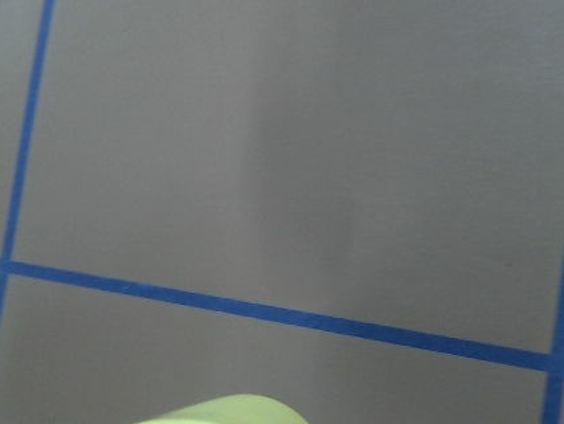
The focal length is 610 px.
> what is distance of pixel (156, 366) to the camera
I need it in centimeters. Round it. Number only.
42
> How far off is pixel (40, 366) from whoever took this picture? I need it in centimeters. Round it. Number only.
45
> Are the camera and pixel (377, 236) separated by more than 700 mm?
Nope
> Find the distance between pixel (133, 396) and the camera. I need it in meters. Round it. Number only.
0.42
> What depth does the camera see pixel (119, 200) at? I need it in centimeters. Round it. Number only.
44
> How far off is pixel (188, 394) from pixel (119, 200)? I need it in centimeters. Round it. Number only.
15
